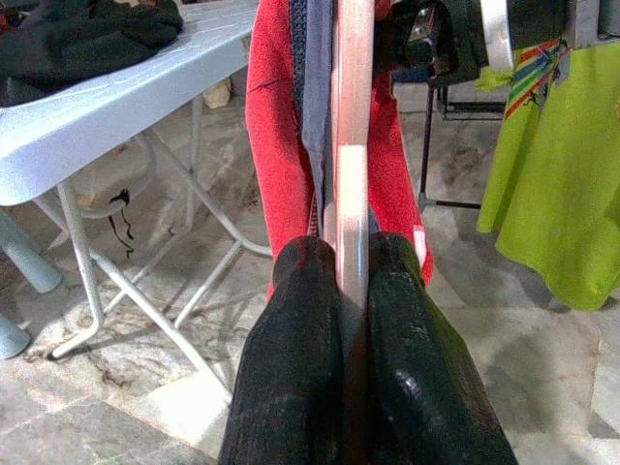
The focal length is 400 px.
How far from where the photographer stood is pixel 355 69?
7.5 cm

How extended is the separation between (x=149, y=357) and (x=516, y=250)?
0.95m

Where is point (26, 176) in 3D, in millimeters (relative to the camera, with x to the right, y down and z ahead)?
(-239, -44, 329)

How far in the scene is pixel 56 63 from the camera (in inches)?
17.76

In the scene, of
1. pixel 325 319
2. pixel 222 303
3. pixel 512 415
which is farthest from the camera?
pixel 222 303

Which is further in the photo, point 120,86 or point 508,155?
point 508,155

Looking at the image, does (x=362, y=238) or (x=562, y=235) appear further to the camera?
(x=562, y=235)

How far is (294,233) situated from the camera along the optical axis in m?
0.13

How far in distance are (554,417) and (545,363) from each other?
0.12m

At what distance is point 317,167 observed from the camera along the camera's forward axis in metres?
0.11

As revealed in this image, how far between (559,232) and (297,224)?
88.1 cm

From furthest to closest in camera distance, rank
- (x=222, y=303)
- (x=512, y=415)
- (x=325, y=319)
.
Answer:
(x=222, y=303) → (x=512, y=415) → (x=325, y=319)

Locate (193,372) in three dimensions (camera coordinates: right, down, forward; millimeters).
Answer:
(-288, 346, 950)

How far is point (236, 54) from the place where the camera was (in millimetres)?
538

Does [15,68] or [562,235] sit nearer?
[15,68]

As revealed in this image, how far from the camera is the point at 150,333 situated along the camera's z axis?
1.06 meters

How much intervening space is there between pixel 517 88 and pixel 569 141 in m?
0.18

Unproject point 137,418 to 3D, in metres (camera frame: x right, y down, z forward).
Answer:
(-0.394, 0.425, 0.883)

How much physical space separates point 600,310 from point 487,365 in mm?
326

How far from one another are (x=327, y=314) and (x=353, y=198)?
0.02m

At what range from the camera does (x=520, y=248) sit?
3.046 feet

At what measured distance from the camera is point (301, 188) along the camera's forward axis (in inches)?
5.17

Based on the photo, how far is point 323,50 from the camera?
9.6cm
